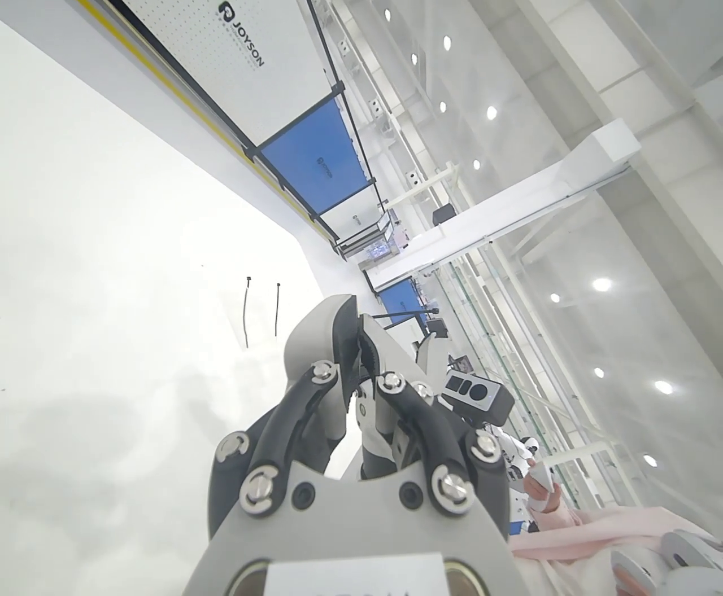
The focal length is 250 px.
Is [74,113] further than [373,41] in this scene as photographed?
No

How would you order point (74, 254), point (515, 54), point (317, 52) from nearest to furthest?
point (74, 254), point (317, 52), point (515, 54)

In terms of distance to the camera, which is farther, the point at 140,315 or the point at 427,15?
the point at 427,15

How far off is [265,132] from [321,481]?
208.0cm

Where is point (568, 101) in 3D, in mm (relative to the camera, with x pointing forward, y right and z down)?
(2583, 2196, -2068)

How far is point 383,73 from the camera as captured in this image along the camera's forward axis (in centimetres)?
413.6

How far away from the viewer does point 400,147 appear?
4205mm

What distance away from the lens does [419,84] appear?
406.2cm

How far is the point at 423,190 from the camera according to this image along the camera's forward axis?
416.0cm

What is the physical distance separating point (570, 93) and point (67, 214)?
3936 millimetres

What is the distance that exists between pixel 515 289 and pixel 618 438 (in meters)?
2.463

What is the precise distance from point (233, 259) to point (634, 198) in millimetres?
3717

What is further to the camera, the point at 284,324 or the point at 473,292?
the point at 473,292

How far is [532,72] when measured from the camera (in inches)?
108.17

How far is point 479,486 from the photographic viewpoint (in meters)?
0.063

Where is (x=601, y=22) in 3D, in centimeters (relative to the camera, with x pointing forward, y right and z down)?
(230.5, 225.3, -257.3)

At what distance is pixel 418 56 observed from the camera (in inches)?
153.24

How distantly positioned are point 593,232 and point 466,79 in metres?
2.545

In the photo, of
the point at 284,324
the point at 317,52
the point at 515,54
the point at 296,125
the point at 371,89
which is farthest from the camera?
the point at 371,89

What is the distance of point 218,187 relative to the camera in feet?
1.464

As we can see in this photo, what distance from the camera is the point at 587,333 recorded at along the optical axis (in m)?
3.414

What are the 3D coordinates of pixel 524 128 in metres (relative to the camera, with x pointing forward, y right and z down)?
(3.015, 2.039, -2.089)

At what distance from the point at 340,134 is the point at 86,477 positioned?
2.143 metres
